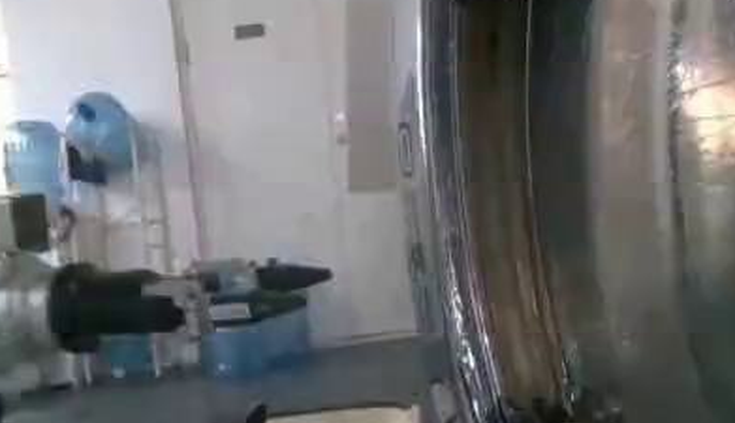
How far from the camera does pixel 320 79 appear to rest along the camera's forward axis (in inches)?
132.98

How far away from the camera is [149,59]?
10.858 ft

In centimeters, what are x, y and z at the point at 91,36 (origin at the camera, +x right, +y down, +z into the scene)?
(-143.8, -90.2, 329.7)

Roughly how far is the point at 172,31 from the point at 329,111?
92.1cm

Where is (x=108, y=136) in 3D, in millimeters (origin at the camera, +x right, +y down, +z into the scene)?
(-1180, -337, 2850)

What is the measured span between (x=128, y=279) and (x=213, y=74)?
3028 millimetres

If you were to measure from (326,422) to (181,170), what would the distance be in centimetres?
238.6

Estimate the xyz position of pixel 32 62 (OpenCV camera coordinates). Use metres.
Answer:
(-1.738, -0.765, 3.270)

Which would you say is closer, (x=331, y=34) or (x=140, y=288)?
(x=140, y=288)

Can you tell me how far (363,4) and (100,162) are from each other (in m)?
2.171

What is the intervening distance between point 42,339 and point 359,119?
3.304 ft

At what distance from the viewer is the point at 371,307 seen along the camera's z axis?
332.2cm

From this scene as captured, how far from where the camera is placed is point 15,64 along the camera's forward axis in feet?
10.717

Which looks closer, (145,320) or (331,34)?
(145,320)

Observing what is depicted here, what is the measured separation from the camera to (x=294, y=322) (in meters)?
3.069

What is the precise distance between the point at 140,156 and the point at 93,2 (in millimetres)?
890

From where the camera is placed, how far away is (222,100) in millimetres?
3328

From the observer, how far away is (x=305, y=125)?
11.015 feet

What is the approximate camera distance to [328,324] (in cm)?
329.0

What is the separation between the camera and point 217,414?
2.020 m
